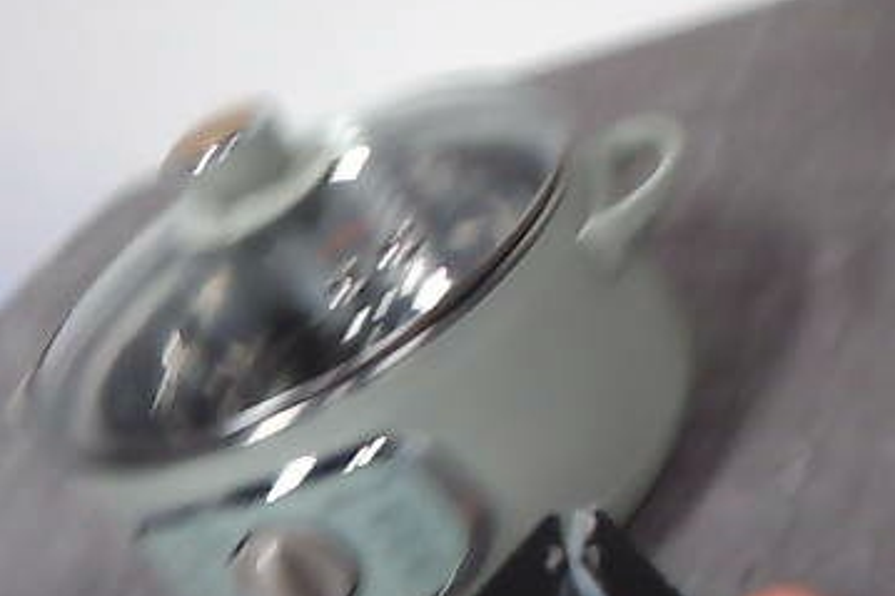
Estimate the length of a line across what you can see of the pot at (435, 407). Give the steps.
Real size ≈ 27.3 cm
Edges: (17, 389), (692, 359)
Size in pixels = √((692 − 17)² + (389 − 359)²) = 676 px
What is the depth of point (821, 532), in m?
0.402
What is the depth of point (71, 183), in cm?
114.5
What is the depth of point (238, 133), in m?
0.405
